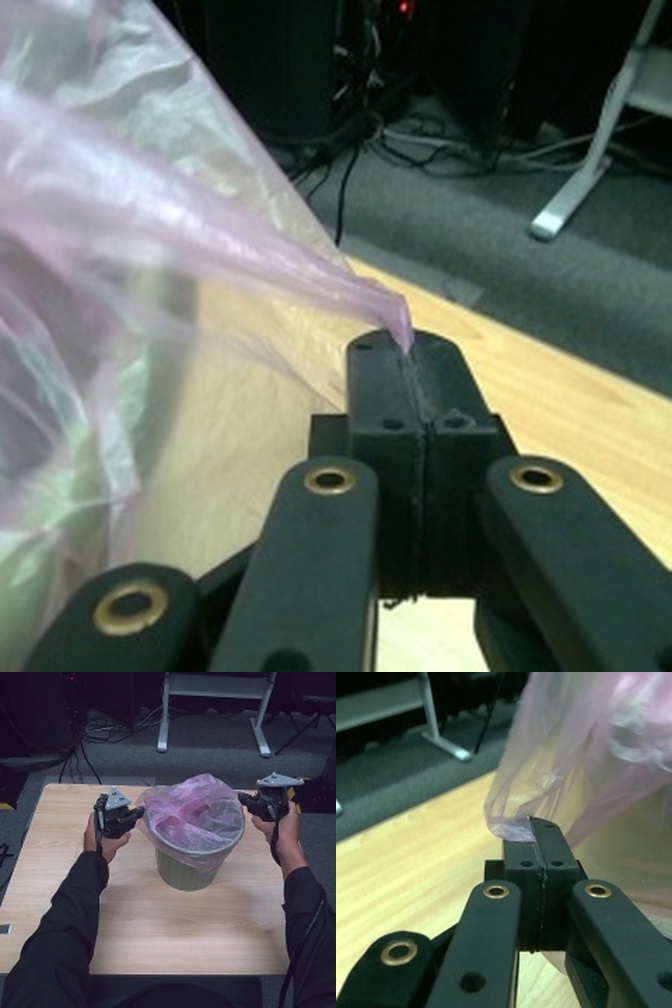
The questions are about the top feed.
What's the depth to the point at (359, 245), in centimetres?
150.1 centimetres
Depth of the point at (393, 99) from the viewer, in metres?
1.874 metres
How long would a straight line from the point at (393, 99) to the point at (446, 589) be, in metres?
1.956 metres
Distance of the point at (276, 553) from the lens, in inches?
2.3 inches
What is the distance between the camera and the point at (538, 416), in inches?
12.9 inches
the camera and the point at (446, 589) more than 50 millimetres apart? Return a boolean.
True
